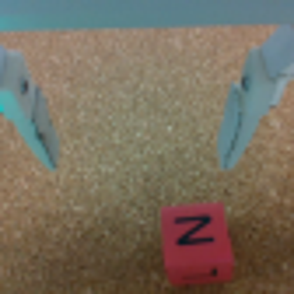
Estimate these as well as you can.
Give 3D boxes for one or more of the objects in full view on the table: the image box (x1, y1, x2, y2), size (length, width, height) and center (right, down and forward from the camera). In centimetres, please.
red letter cube: [161, 203, 234, 284], [3.5, 3.4, 3.5], [2.8, 5.7, 21.0] cm

